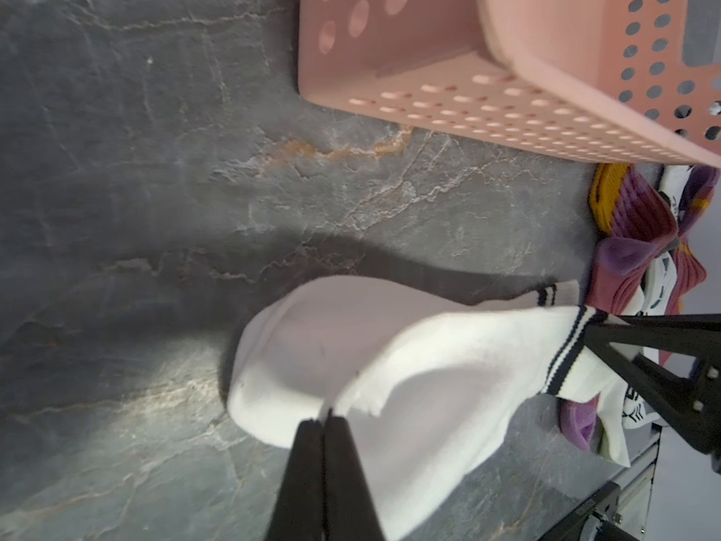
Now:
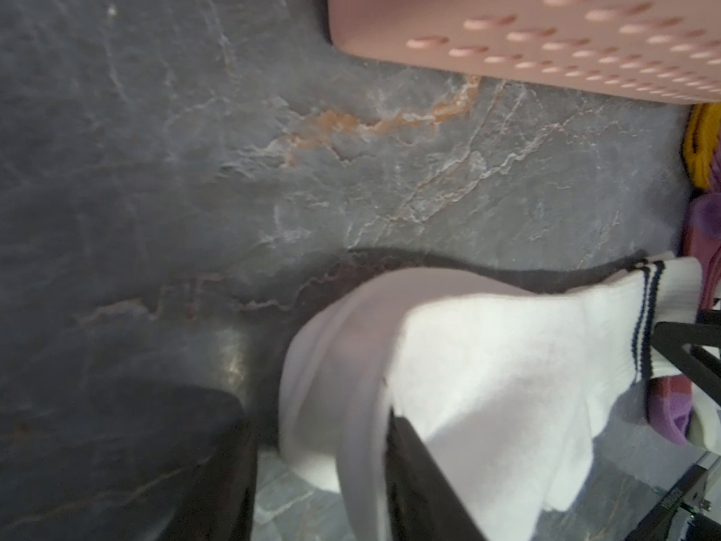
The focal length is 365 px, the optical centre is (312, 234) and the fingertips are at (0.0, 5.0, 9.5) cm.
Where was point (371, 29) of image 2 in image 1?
[323, 89]
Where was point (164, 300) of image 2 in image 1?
[164, 262]
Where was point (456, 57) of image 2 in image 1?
[386, 112]
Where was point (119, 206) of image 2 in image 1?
[140, 191]
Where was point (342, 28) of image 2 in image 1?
[306, 85]
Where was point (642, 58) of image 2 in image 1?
[516, 126]
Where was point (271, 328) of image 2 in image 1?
[240, 295]
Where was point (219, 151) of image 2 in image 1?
[212, 160]
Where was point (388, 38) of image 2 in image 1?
[335, 96]
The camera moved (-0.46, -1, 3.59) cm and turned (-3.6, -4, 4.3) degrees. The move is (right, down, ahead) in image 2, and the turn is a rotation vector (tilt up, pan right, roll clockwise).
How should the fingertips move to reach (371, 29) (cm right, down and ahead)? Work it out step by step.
Match in image 1: (323, 89)
Lens distortion: small
Corrected for the turn = (323, 89) rotated by (3.6, 4, -4.3) degrees = (337, 60)
Parallax in x = 337 - 371 = -34 px
Pixels from centre = 337 - 312 = 25 px
Depth = (focal length * move right - pixels from centre * move ahead) / parallax = (365 * (-0.46) - 25 * 3.59) / (-34) = (-167.9 - 89.75) / (-34) = -257.65 / (-34) = 7.6 cm
Right of the camera ~ 1.2 cm
Down from the camera ~ -4.0 cm
Offset = (right, down, depth) - fingertips = (1.2, -4.0, 7.6) - (0.0, 5.0, 9.5) = (1.2, -9.0, -1.9) cm
Between the fingers? no
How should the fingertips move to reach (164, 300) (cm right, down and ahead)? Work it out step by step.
Match in image 1: (164, 262)
Lens distortion: small
Corrected for the turn = (164, 262) rotated by (3.6, 4, -4.3) degrees = (195, 248)
Parallax in y = 248 - 300 = -52 px
Pixels from centre = 248 - 234 = 14 px
Depth = (focal length * move down - pixels from centre * move ahead) / parallax = (365 * (-1) - 14 * 3.59) / (-52) = (-365 - 50.26) / (-52) = -415.26 / (-52) = 8.0 cm
Right of the camera = (x - centre x) * depth / focal length = (164 - 312) * 8.0 / 365 = -3.2 cm
Down from the camera = (y - centre y) * depth / focal length = (300 - 234) * 8.0 / 365 = 1.4 cm
Offset = (right, down, depth) - fingertips = (-3.2, 1.4, 8.0) - (0.0, 5.0, 9.5) = (-3.2, -3.6, -1.5) cm
Between the fingers? no
